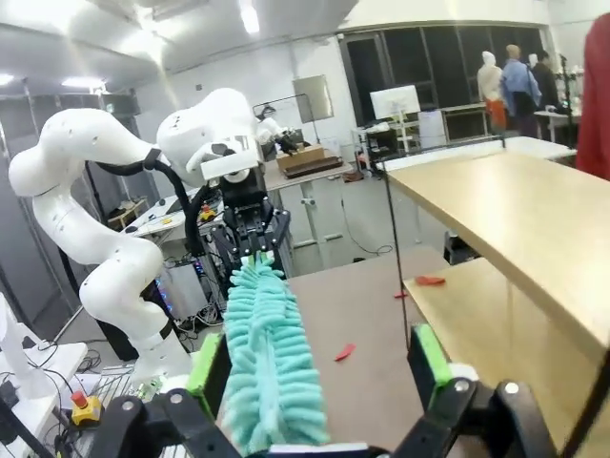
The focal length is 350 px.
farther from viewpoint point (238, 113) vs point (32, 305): Point (32, 305)
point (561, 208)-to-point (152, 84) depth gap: 492.6cm
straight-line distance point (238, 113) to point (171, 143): 12.8cm
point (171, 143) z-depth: 53.3cm
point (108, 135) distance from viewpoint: 58.1cm
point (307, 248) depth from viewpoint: 332.4cm
